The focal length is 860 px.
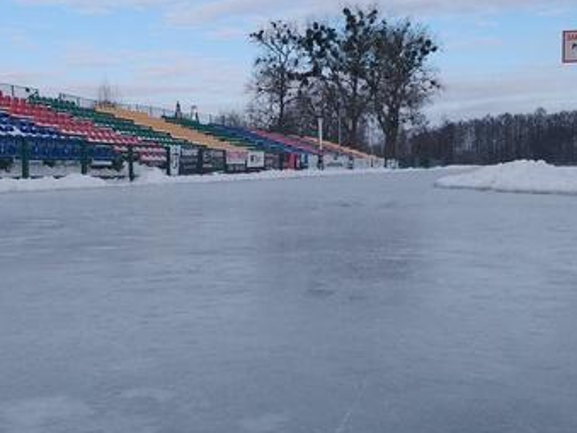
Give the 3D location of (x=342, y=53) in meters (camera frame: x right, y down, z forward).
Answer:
(4.30, -12.92, 69.03)

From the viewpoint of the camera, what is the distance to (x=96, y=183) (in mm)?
25208

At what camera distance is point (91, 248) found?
7.96 m

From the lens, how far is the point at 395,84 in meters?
68.3

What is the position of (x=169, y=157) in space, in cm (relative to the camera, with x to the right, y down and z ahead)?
(-456, -225, 3280)

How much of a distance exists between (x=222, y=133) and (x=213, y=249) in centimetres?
4433

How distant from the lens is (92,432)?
2617 millimetres

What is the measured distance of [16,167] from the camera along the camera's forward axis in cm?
2567

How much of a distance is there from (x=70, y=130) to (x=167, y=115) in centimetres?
1748

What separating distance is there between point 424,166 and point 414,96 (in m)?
8.45

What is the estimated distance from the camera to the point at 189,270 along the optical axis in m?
6.35

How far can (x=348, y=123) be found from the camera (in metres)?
70.3

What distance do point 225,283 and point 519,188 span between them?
16817mm

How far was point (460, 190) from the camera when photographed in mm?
23125

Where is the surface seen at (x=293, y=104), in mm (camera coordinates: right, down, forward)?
(393, -9161, 71076)

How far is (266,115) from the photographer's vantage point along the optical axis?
243ft
